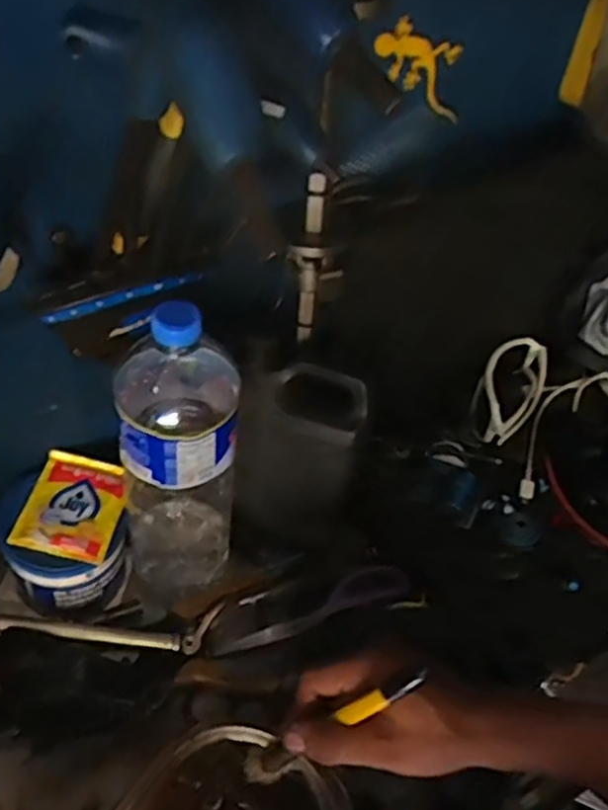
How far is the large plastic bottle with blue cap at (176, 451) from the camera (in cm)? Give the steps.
Endpoints: (176, 300), (176, 599)
True span ≈ 23.7 cm
Span in the image = 599 − 300 = 299 px
Focal length ≈ 710 px
Depth = focal length × true span / span in the image = 710 × 23.7 / 299 = 56.3 cm
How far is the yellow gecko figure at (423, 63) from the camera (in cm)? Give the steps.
Endpoints: (401, 16), (455, 122)
True span ≈ 9.4 cm
Span in the image = √((455 − 401)² + (122 − 16)²) = 119 px
Depth = focal length × true span / span in the image = 710 × 9.4 / 119 = 56.1 cm
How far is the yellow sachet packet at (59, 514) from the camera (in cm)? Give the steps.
Endpoints: (28, 496), (120, 519)
True span ≈ 8.0 cm
Span in the image = √((120 − 28)² + (519 − 496)²) = 95 px
Depth = focal length × true span / span in the image = 710 × 8.0 / 95 = 59.8 cm
